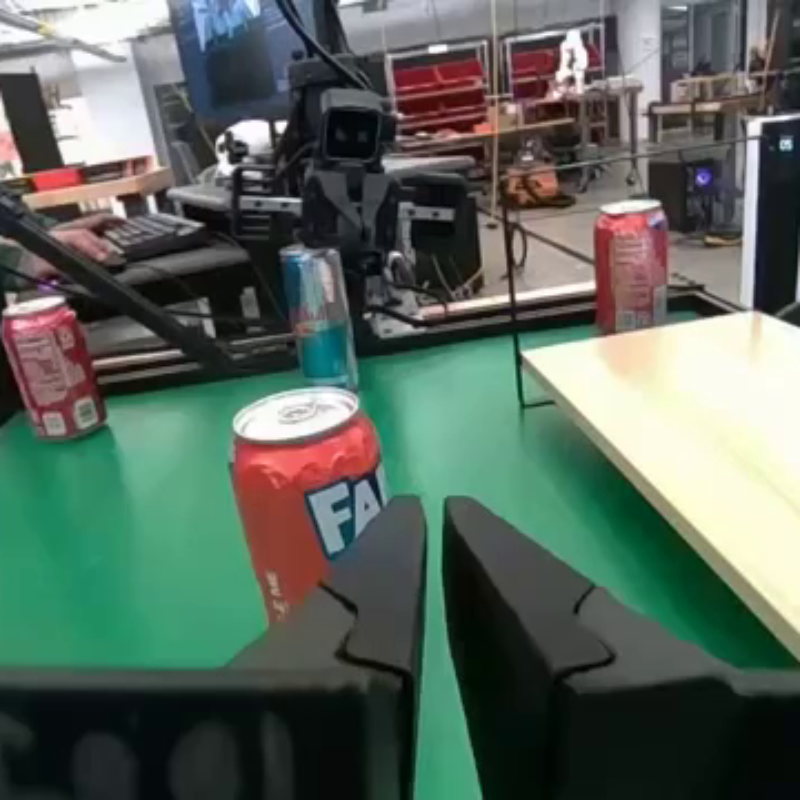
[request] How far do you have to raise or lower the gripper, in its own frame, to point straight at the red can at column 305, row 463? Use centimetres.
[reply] Down: 6.5 cm.
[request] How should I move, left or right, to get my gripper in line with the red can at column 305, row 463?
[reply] Left.
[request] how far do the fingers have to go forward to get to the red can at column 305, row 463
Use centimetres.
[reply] Roughly 16.2 cm.
